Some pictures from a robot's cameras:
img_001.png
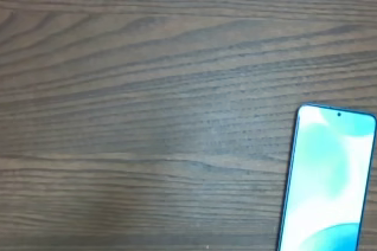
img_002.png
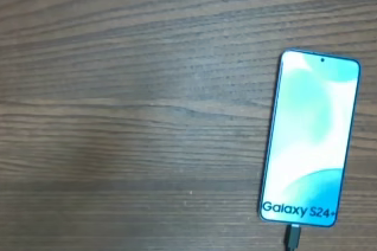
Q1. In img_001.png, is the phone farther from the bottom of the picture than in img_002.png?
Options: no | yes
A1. no

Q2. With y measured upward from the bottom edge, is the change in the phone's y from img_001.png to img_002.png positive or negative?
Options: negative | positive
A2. positive

